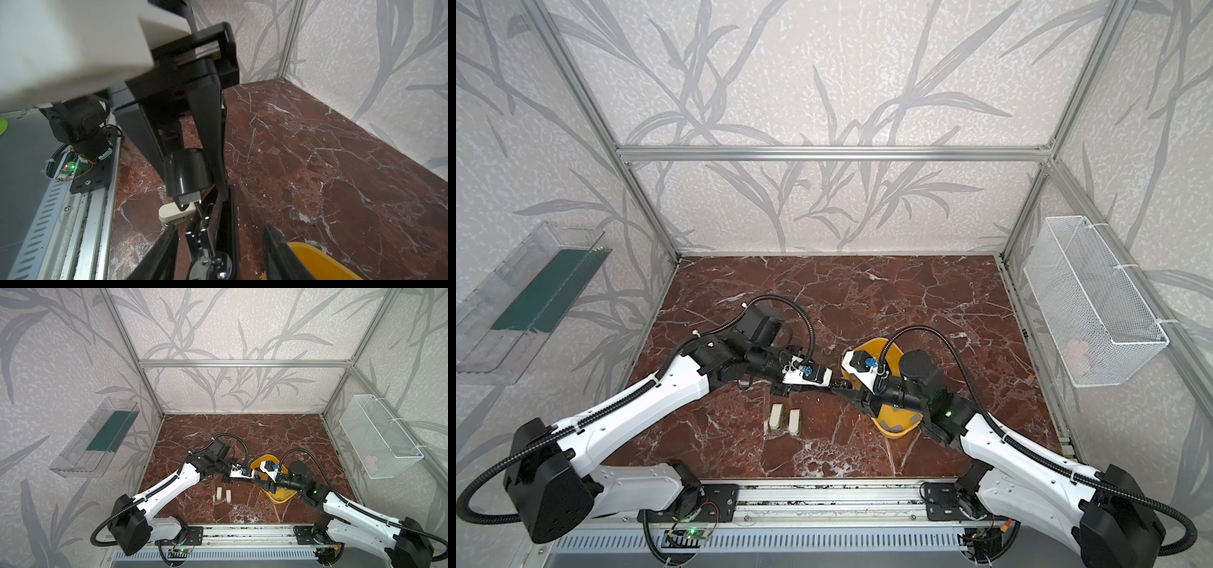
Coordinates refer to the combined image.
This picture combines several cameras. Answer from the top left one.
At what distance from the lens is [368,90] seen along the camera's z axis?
0.50 metres

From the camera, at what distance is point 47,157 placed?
384 mm

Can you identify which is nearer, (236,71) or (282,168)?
(236,71)

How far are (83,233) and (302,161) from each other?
1.556ft

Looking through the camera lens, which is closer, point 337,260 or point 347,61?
point 337,260

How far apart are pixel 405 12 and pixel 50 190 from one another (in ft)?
2.99

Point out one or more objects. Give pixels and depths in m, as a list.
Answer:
- stapler (173,212): 0.261 m

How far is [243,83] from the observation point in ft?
2.32

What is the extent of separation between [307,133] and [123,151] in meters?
0.52

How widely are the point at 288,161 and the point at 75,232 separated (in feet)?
1.47

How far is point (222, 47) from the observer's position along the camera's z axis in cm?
10.0

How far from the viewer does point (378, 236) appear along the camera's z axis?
27.8 centimetres

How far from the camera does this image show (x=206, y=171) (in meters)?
0.10

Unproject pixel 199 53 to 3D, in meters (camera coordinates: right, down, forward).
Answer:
(-0.012, -0.052, 0.099)

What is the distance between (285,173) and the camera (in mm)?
369

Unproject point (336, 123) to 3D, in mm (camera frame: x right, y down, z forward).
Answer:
(387, -55, 515)

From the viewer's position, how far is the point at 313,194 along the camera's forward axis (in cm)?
33.1

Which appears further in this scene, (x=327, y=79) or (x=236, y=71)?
(x=327, y=79)
